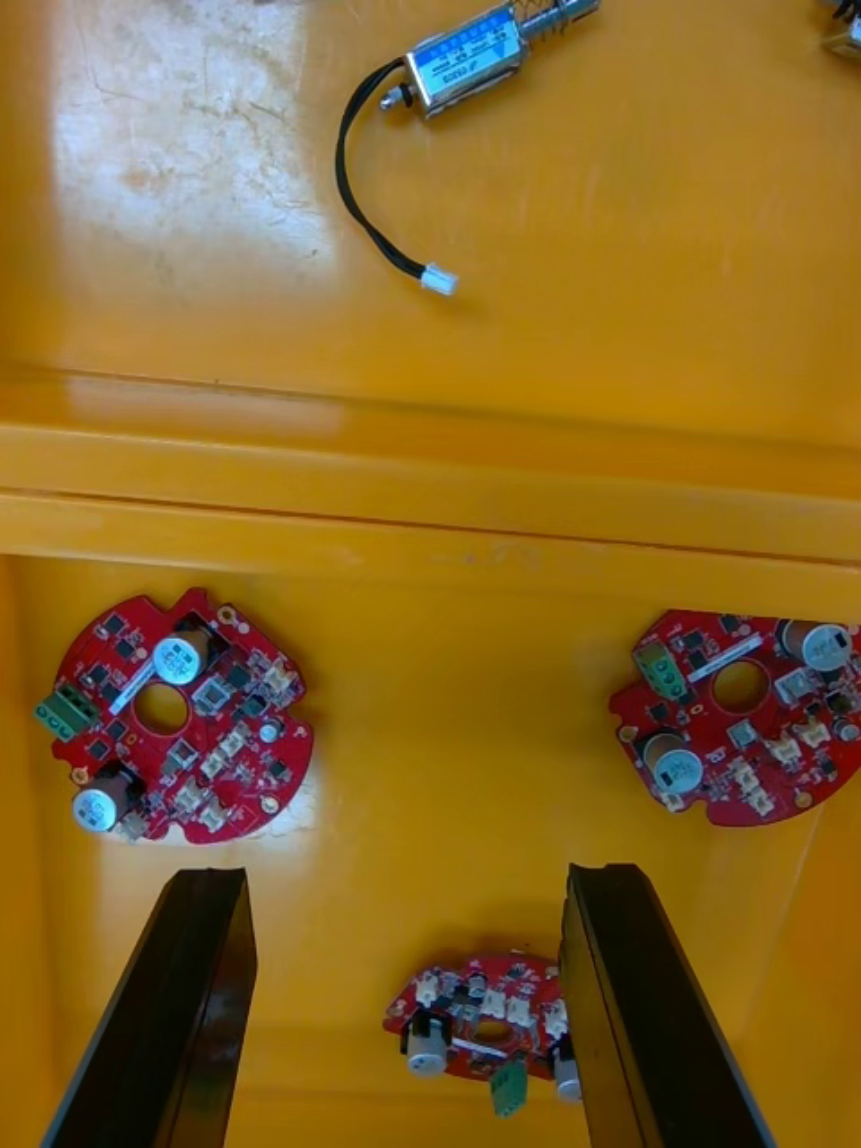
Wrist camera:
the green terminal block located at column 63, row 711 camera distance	23.2 cm
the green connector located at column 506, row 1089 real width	1.6 cm
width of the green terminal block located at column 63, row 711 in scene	1.6 cm
